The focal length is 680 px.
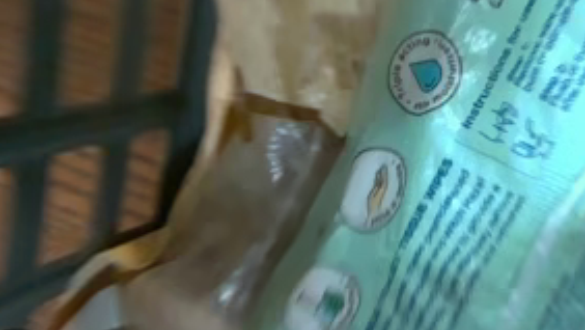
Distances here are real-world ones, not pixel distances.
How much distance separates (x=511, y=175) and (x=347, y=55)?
0.04 metres

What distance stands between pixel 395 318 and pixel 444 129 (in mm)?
33

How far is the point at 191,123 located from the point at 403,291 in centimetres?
8.0

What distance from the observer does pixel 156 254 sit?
16.6 cm

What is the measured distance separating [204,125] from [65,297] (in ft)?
0.17

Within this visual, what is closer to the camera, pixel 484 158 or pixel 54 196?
pixel 484 158

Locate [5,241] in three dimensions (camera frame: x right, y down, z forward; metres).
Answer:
(-0.059, 0.016, 0.148)

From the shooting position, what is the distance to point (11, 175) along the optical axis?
0.14 m

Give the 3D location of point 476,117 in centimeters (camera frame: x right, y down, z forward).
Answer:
(3.0, -0.8, 10.6)

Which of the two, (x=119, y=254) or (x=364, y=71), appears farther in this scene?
(x=119, y=254)

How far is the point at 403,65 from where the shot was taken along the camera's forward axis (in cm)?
10.9

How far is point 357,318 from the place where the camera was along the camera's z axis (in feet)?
0.38

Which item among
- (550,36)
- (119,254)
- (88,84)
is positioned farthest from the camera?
(119,254)

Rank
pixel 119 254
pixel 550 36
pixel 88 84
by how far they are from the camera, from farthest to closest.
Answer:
pixel 119 254
pixel 88 84
pixel 550 36

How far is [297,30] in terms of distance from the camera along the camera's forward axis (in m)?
0.12

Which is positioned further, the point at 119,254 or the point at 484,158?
the point at 119,254

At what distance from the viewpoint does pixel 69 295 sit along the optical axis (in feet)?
0.54

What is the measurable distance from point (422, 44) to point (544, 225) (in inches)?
1.46

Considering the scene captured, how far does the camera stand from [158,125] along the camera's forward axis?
16.4 centimetres

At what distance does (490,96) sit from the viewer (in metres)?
0.10

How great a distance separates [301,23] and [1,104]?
6.0cm

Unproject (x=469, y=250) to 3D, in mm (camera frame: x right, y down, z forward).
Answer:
(30, 14, 111)

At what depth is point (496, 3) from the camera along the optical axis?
0.10 m
